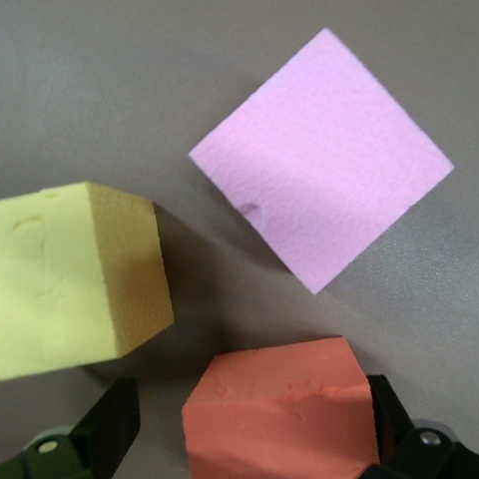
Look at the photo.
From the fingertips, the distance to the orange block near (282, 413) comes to 4.2 centimetres.
